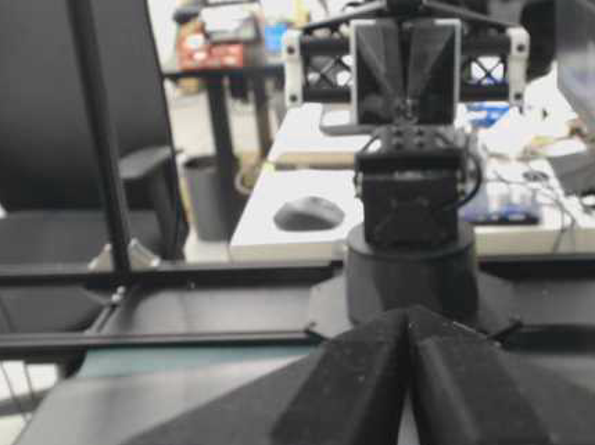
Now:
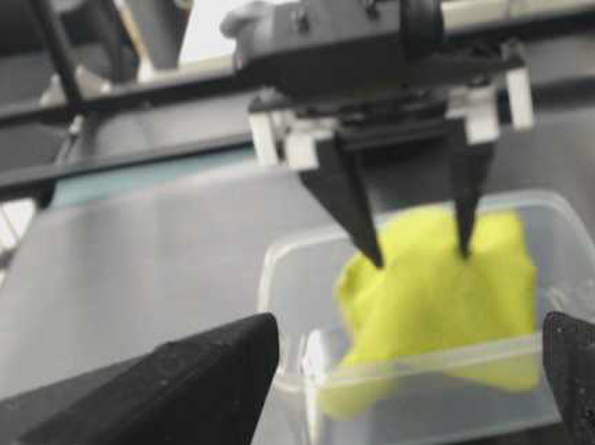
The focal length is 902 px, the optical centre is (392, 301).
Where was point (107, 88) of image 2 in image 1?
[156, 263]
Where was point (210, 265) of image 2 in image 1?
out of view
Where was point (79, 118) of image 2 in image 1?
[123, 288]
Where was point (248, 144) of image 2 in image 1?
[283, 343]
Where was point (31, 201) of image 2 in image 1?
[56, 368]
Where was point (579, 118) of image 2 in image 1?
out of view
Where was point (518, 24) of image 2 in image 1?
[565, 259]
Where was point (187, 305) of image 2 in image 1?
out of view
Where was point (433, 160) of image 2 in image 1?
hidden
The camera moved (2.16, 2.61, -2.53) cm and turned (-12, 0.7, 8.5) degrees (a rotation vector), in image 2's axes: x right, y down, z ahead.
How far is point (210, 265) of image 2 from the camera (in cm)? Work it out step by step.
Match in image 1: out of view, so can't triangulate
Depth by eye: about 71.0 cm
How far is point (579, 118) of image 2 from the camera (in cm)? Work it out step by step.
Match in image 1: out of view, so can't triangulate
Depth by eye: about 79.8 cm
